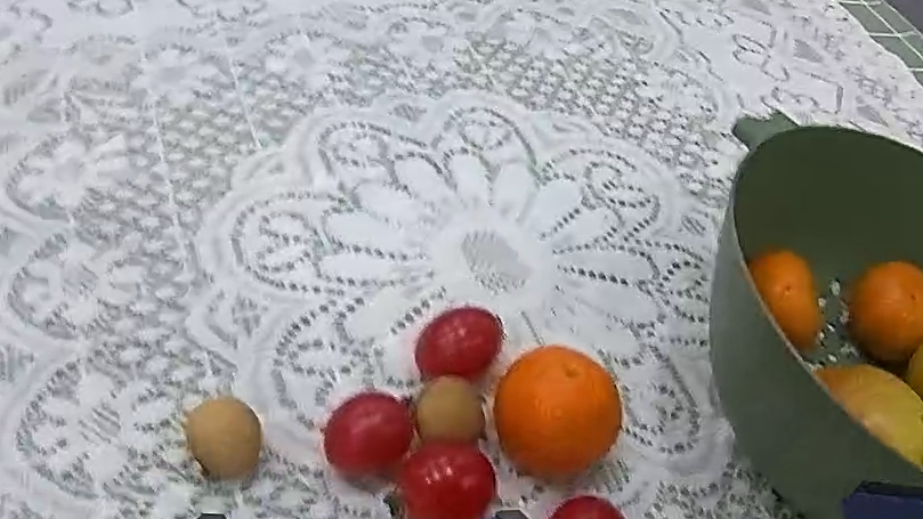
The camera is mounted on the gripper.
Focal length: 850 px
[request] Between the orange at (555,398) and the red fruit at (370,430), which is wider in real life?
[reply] orange
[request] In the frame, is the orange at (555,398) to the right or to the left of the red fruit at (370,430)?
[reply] right
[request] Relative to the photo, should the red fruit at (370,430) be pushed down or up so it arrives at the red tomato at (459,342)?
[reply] up
